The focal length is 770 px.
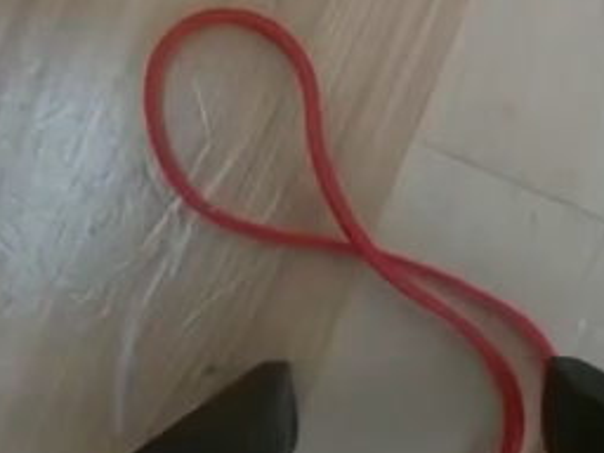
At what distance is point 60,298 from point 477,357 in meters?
0.055

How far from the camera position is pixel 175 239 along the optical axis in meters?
0.099

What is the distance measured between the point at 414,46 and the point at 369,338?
0.128 ft

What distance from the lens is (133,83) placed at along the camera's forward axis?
9.8 cm

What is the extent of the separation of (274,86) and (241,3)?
0.036 ft

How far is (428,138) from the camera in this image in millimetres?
101

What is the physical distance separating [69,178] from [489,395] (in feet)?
0.205

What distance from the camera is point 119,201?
99 millimetres

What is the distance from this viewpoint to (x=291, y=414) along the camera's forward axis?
9.8 cm

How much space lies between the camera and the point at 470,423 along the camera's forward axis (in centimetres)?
10.3

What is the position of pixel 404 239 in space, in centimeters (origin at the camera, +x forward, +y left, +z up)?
(10.2, -1.4, -0.2)

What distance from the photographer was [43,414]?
0.099 metres

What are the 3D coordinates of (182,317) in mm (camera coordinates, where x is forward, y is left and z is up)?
(100, 15, -12)

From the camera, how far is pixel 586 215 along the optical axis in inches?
4.06
